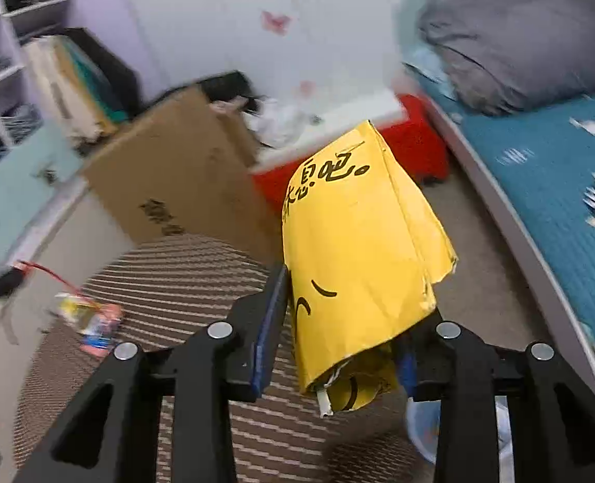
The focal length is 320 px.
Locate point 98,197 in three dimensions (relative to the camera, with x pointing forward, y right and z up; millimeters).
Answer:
(1029, -753, 133)

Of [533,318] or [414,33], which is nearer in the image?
[533,318]

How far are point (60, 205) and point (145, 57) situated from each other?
0.83 metres

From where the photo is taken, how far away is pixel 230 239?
44.39 inches

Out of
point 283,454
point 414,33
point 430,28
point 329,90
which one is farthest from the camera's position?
point 329,90

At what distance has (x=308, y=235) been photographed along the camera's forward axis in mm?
109

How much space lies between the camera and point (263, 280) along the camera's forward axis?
1.097ft

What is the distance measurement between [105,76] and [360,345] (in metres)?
1.51

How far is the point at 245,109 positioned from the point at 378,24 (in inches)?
28.30

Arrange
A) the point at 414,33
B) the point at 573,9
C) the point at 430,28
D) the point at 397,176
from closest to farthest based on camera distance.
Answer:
the point at 397,176
the point at 573,9
the point at 430,28
the point at 414,33

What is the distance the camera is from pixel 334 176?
113mm

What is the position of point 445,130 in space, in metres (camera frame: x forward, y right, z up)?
(1.039, 0.542, 0.400)

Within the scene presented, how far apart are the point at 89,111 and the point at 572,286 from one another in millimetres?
1561

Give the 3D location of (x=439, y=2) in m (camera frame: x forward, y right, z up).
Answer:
(0.985, 0.595, 1.011)

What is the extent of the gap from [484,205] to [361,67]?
0.84m

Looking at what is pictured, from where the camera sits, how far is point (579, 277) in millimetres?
387

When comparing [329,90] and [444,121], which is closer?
[444,121]

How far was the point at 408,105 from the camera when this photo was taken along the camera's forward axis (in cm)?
125.5

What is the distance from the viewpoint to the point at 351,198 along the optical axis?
0.10 m

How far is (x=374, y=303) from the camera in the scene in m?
0.08

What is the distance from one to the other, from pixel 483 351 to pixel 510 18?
43.46 inches

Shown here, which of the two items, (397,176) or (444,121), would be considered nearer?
(397,176)

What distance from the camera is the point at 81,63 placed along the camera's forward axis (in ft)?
3.16
